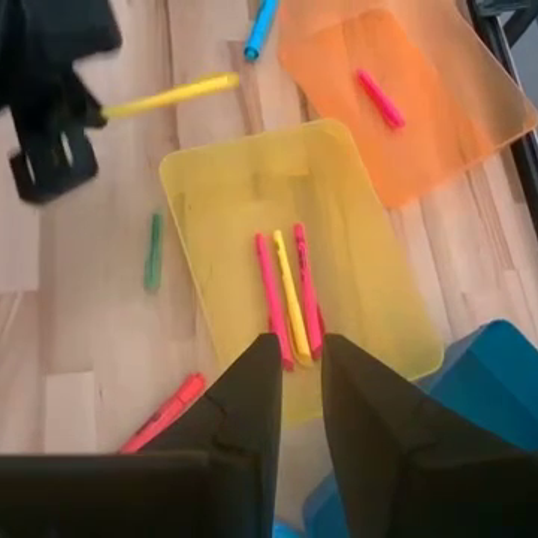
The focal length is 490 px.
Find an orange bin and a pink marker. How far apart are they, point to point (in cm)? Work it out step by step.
Orange bin: at (407, 39), depth ≈ 59.8 cm
Pink marker: at (384, 103), depth ≈ 55.2 cm
Difference across the image ≈ 10.5 cm
Depth difference = 59.8 - 55.2 = 4.6 cm
Total distance = sqrt(difference across the image^2 + depth difference^2) = sqrt(10.5^2 + 4.6^2) = 11.5 cm
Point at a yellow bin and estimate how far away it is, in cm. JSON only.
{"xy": [265, 181], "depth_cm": 51.2}
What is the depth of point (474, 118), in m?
0.568
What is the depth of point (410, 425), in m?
0.065
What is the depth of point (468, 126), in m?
0.571
